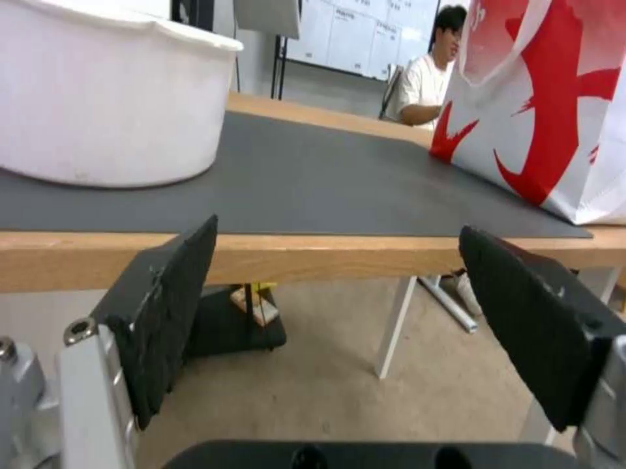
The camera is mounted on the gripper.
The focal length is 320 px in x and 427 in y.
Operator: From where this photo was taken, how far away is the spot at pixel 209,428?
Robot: Around 39.3 in.
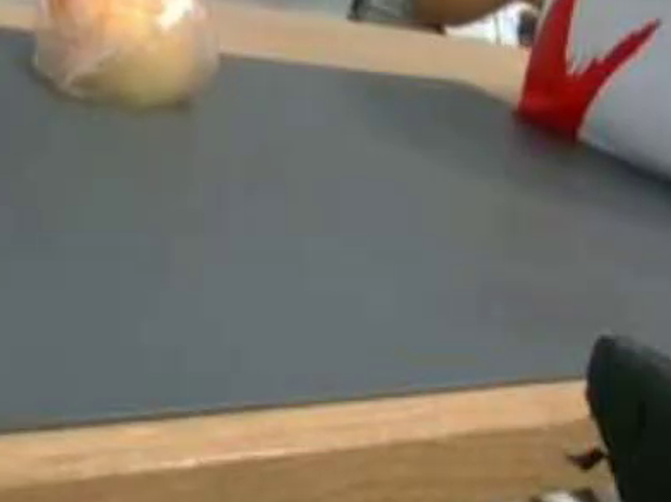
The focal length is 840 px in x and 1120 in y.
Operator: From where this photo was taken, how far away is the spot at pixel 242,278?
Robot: Around 11.8 in.
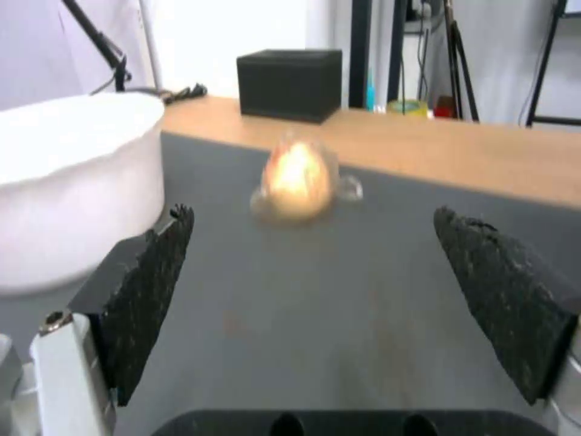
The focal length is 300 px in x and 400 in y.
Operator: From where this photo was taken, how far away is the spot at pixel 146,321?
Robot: Around 3.5 in.
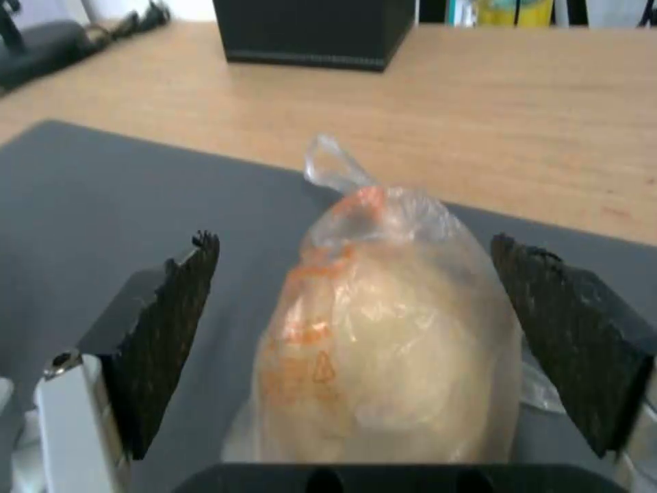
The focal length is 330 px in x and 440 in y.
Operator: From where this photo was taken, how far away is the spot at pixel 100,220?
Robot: Around 8.6 in.
